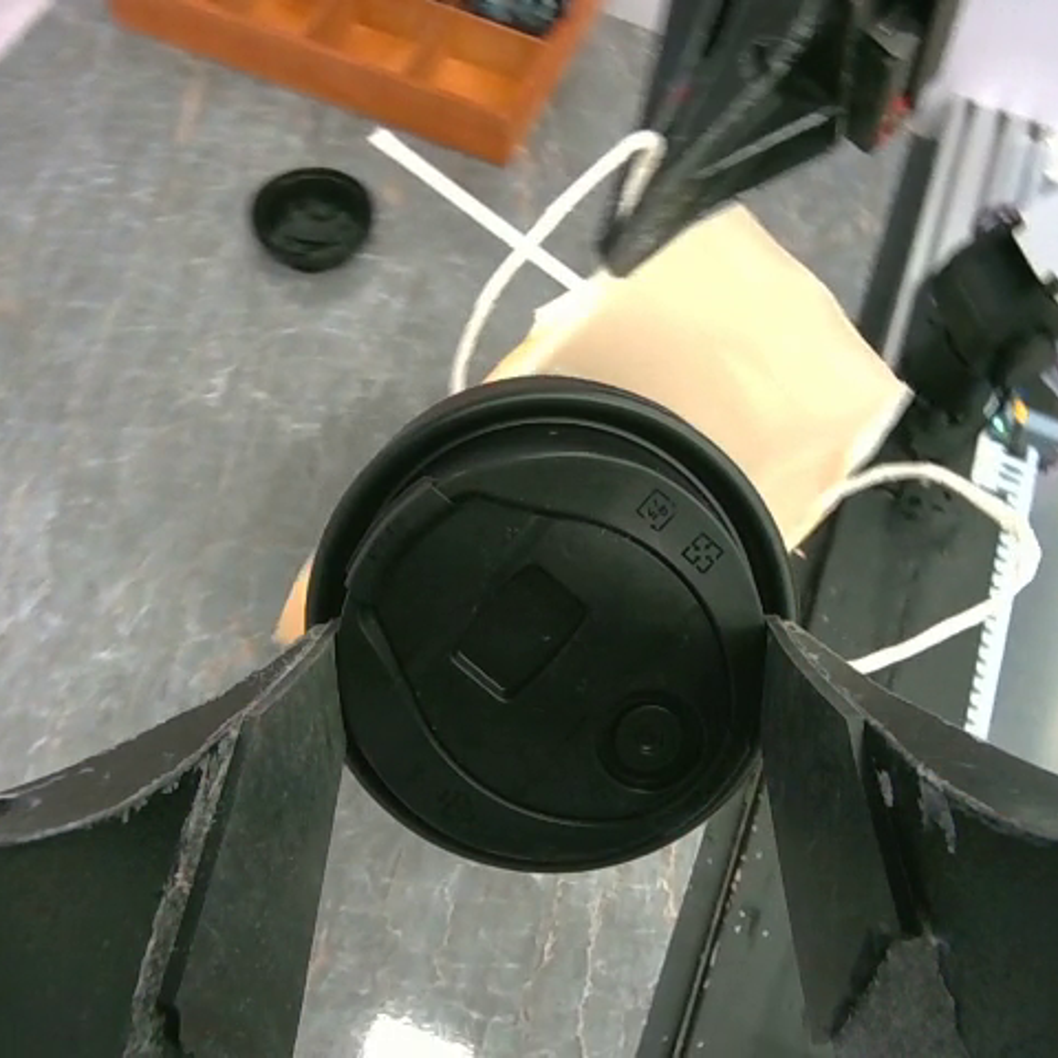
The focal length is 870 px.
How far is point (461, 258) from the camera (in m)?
0.647
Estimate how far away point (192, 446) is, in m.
0.570
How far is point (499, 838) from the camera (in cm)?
15.0
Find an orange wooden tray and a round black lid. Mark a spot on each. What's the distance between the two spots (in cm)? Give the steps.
Orange wooden tray: at (428, 67), depth ≈ 68.6 cm
Round black lid: at (549, 571), depth ≈ 14.0 cm
Offset in the image plane ≈ 39.3 cm
Depth offset = 68.6 - 14.0 = 54.6 cm
Total distance = √(offset in the image plane² + depth offset²) = √(39.3² + 54.6²) = 67.3 cm
